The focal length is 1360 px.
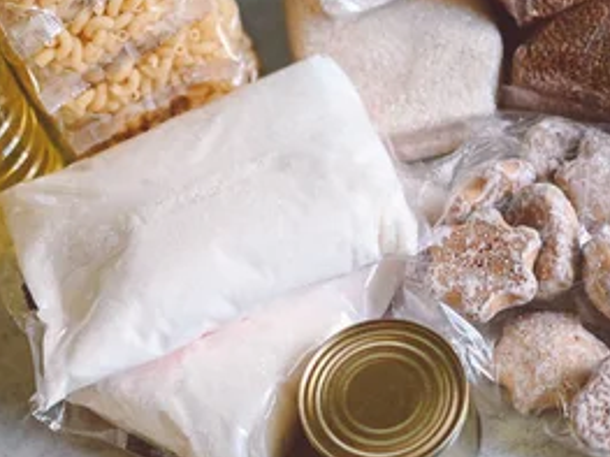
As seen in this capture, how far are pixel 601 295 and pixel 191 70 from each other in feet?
1.23

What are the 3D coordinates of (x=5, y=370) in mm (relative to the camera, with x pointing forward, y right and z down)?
(1135, -250, 118)

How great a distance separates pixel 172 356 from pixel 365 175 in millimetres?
194

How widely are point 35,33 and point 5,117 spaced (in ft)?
0.46

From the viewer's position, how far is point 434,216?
1073mm

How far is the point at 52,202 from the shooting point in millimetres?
1038

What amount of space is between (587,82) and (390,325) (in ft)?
0.88

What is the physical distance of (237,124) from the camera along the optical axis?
40.6 inches

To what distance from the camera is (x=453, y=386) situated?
95 cm

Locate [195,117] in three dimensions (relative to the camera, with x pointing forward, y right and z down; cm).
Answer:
(106, -9, -9)

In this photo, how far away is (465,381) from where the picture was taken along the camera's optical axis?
95cm

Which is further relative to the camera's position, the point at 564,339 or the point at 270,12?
the point at 270,12

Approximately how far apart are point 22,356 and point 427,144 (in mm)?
382

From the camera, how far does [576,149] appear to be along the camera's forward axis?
1.08 metres

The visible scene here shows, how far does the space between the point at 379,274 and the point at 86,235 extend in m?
0.22

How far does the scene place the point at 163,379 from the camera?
0.99 metres

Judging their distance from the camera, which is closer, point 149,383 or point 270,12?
point 149,383

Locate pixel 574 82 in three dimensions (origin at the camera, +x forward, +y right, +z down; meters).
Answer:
(1.10, 0.22, -0.12)

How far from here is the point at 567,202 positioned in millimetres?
1022

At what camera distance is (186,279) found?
3.17ft

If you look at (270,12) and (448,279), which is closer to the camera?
(448,279)
